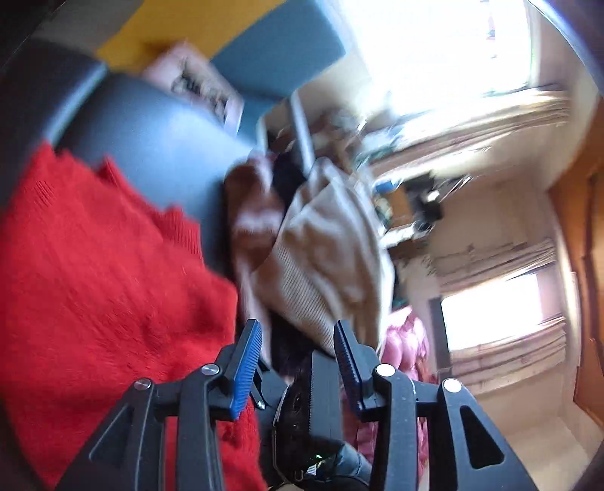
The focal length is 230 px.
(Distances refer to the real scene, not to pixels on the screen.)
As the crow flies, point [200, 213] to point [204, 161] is 78 mm.
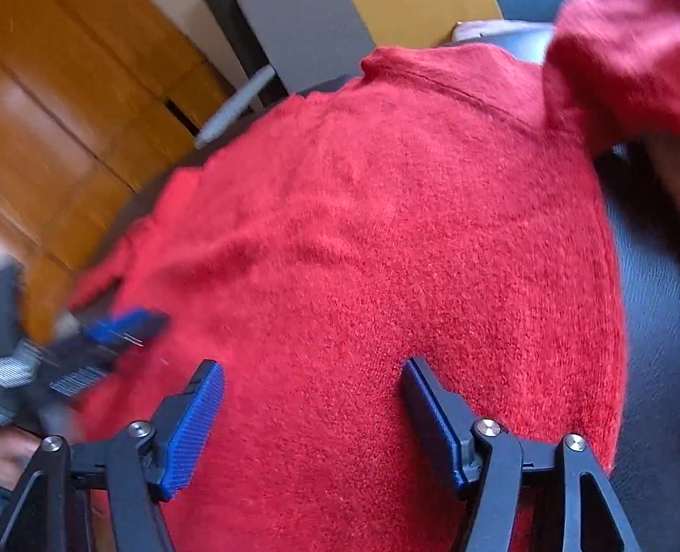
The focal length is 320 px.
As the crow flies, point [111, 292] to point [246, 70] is 1012 mm.
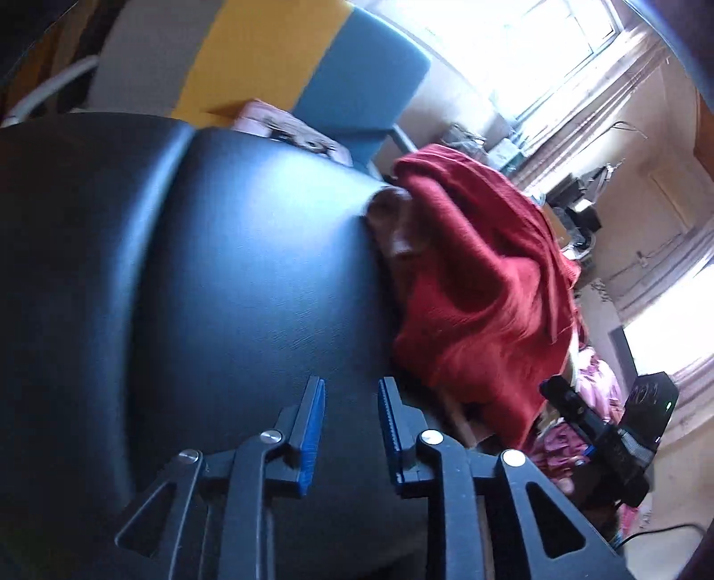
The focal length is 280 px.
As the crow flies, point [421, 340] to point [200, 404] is 200 mm.
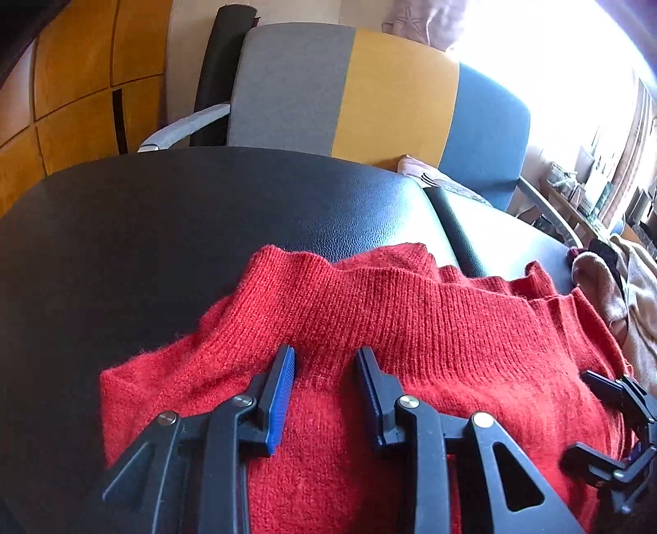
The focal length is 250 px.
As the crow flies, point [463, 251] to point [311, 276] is 169 mm.
